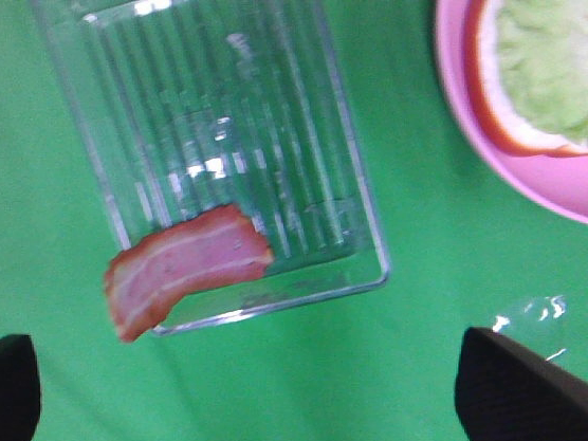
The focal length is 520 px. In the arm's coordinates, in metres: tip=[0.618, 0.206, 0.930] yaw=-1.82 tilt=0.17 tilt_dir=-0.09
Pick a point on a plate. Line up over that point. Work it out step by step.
Plate: at (553, 182)
Spot straight below the gripper: (250, 221)
Gap right in the picture ~ 0.166 m
Gap up in the picture ~ 0.028 m
Picture right, in the arm's axes = (cos(yaw), sin(yaw)) = (cos(-1.82), sin(-1.82)) = (-0.247, -0.969)
Picture up, in the arm's axes = (-sin(yaw), cos(yaw)) = (0.969, -0.247)
Move = gap right * picture right + gap up * picture up = 0.166 * (-0.247, -0.969) + 0.028 * (0.969, -0.247) = (-0.014, -0.168) m
Goal = tip + move = (0.618, 0.206) + (-0.014, -0.168) = (0.604, 0.038) m
Length of the move = sqrt((-0.014)**2 + (-0.168)**2) = 0.169 m
Lined up to begin with (within 0.02 m)? 0.169 >= 0.02, so no
